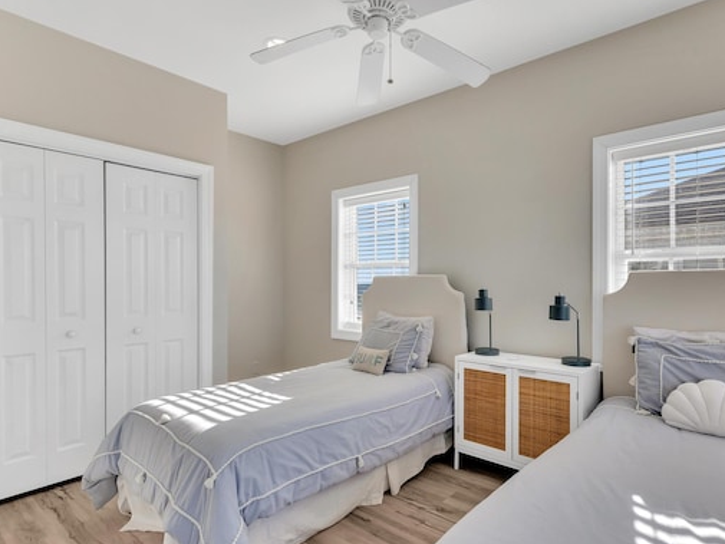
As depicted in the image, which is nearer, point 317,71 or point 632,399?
point 632,399

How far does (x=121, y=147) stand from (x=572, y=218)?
3.10m

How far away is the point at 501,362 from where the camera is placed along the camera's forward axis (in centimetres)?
278

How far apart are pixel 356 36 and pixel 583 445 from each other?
2623mm

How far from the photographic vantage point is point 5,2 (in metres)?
2.60

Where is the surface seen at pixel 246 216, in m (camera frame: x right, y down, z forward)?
(-1.21, -0.59, 4.70)

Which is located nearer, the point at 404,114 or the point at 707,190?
the point at 707,190

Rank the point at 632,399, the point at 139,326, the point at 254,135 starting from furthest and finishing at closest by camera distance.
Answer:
the point at 254,135, the point at 139,326, the point at 632,399

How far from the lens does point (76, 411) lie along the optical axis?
295 cm

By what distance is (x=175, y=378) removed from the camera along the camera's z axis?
345 cm

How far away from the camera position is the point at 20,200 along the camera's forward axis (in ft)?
9.01

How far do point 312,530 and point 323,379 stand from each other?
89 cm

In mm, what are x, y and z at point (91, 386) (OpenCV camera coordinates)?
(-1791, 764, 3007)

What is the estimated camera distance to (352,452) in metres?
2.25

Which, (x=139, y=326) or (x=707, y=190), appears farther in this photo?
(x=139, y=326)

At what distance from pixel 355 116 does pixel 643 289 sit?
9.44 ft

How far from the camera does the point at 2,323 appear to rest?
8.76 ft

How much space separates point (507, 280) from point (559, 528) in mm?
2203

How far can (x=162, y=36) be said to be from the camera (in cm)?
290

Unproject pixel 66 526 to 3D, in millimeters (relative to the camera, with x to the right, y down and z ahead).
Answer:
(-1552, 1341, 2383)

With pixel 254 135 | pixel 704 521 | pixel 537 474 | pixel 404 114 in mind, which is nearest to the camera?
pixel 704 521

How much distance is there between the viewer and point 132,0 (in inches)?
99.8

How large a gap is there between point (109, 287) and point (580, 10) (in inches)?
135
